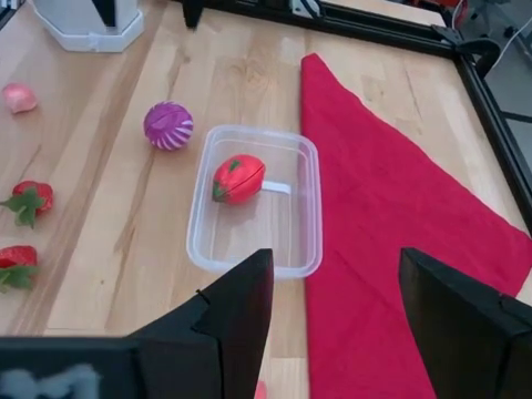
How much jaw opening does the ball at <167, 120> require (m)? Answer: 0.052
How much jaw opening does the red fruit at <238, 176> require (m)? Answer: 0.048
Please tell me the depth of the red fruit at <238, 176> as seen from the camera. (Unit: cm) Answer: 36.4
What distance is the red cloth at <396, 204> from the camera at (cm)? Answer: 45.0
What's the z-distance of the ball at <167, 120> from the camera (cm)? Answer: 39.1
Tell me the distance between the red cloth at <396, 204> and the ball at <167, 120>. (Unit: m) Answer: 0.287
